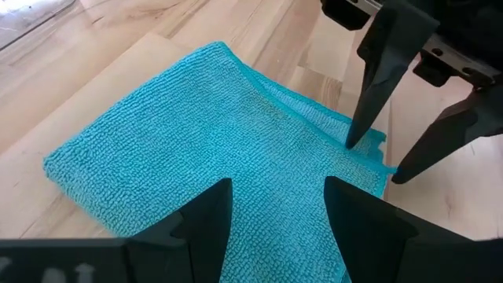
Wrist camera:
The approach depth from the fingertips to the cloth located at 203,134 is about 5.3 centimetres.
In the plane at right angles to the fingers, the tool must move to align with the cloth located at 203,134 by 4.1 centimetres left and 0.8 centimetres up.
